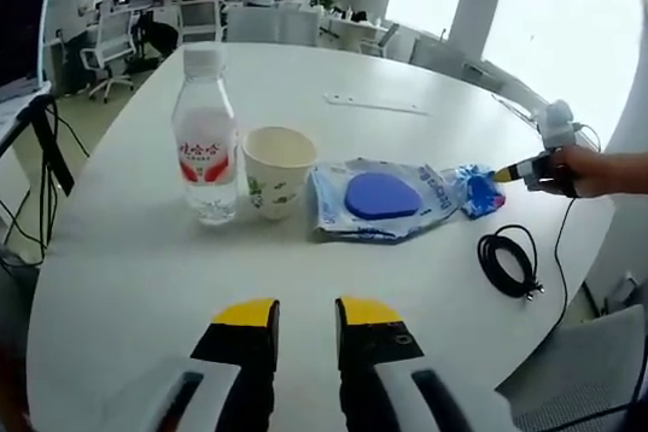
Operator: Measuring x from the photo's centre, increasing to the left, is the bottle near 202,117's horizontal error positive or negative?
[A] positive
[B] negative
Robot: [A] positive
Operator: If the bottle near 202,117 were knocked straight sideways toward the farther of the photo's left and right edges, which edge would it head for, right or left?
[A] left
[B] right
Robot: [B] right
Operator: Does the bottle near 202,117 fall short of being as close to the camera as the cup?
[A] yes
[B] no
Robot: [B] no
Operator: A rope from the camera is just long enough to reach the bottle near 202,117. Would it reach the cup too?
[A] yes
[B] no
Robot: [B] no
